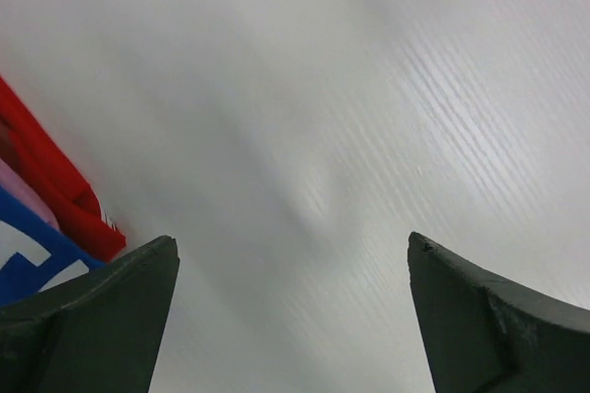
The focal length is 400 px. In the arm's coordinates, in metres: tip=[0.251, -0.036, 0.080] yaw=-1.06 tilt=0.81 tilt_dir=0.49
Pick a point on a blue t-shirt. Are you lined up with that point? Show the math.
Blue t-shirt: pixel (9, 247)
Going straight down, the gripper lands at: (289, 223)
Gap right in the picture: about -0.110 m
Gap up in the picture: about 0.000 m
Picture right, in the arm's axes = (cos(yaw), sin(yaw)) = (cos(-1.06), sin(-1.06)) = (0.489, -0.872)
Picture up, in the arm's axes = (-sin(yaw), cos(yaw)) = (0.872, 0.489)
Move = gap right * picture right + gap up * picture up = -0.110 * (0.489, -0.872) + 0.000 * (0.872, 0.489) = (-0.054, 0.096) m
Goal = tip + move = (0.251, -0.036) + (-0.054, 0.096) = (0.197, 0.060) m
Distance to move = sqrt((-0.054)^2 + 0.096^2) = 0.110 m
Lined up (within 0.02 m)? 0.110 >= 0.02, so no
